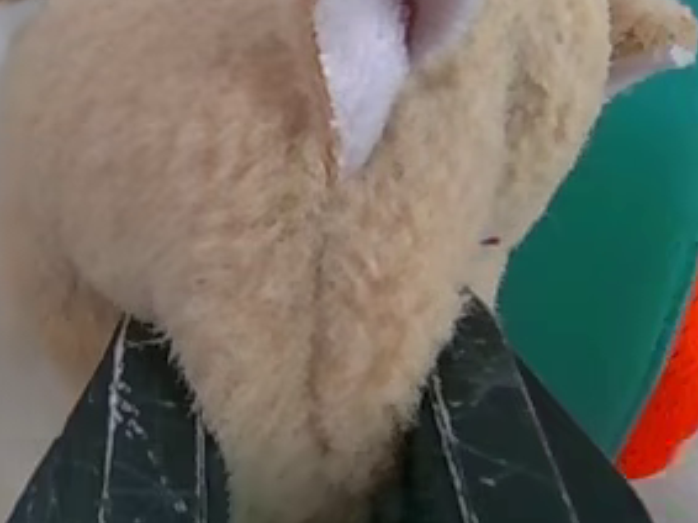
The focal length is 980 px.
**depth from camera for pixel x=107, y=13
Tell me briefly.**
It's roughly 3.4 in from the lens.

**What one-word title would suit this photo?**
Plush

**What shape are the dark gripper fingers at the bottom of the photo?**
They are wedge-like, narrowing toward their tips.

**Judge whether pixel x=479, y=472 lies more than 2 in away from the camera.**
Yes.

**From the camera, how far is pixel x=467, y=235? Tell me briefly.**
It's roughly 2.9 in from the lens.

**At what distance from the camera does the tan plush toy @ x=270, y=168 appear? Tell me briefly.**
Estimated at 2.7 in.

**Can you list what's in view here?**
A fuzzy tan plush toy, two scuffed dark gripper fingers, and something green with a bright orange-red part beside it are in view.

